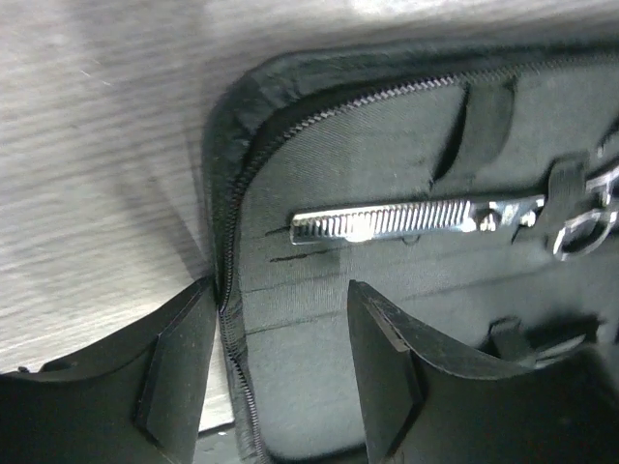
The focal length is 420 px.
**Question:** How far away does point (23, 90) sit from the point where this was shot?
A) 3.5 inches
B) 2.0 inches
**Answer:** A) 3.5 inches

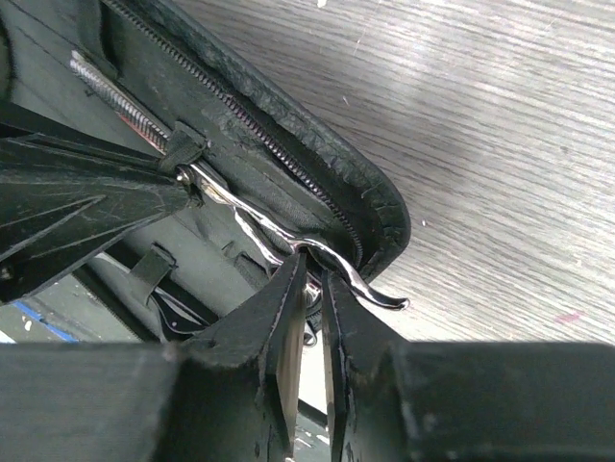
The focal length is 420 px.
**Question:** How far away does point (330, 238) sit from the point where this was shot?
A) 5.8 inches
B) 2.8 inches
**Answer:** A) 5.8 inches

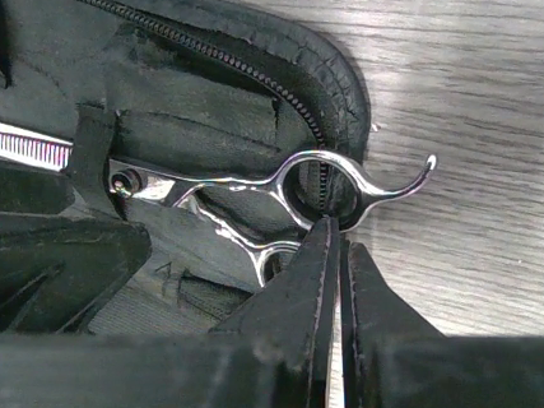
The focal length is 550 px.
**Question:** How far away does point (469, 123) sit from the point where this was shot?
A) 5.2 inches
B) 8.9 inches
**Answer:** A) 5.2 inches

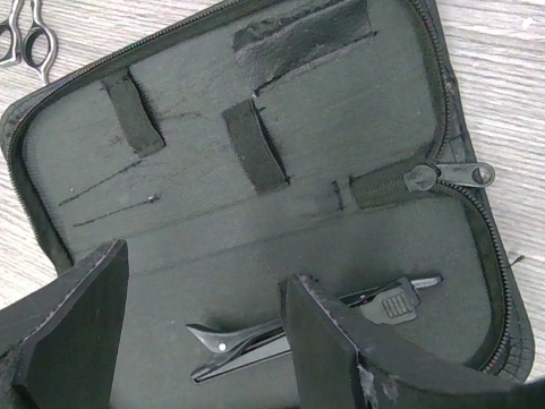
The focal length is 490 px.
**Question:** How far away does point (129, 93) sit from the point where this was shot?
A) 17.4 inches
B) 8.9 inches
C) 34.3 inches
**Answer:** B) 8.9 inches

